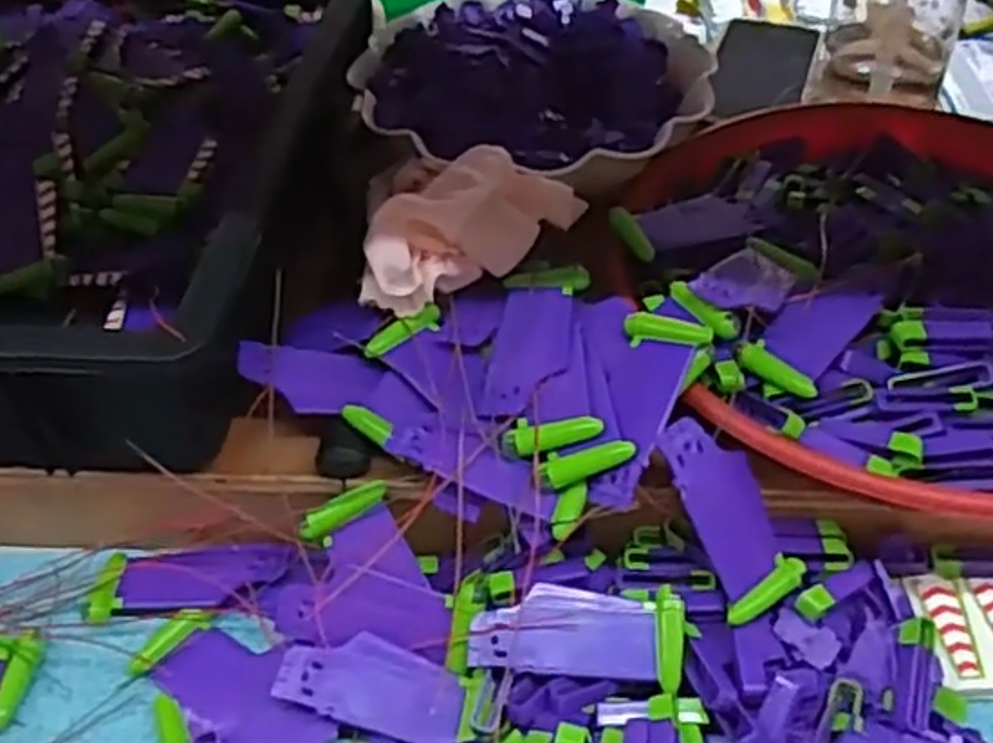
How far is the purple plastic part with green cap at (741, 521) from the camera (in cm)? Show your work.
Endpoints: (684, 418), (762, 615)
Actual span ≈ 9.2 cm
Span in pixels = sqrt((762 - 684)^2 + (615 - 418)^2) = 212 px
Focal length ≈ 1000 px
Depth = focal length * actual span / span in pixels = 1000 * 9.2 / 212 = 43.4 cm
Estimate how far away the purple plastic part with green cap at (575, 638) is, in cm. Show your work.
Endpoints: (471, 621), (683, 646)
Actual span ≈ 9.1 cm
Span in pixels = sqrt((683 - 471)^2 + (646 - 621)^2) = 213 px
Depth = focal length * actual span / span in pixels = 1000 * 9.1 / 213 = 42.7 cm
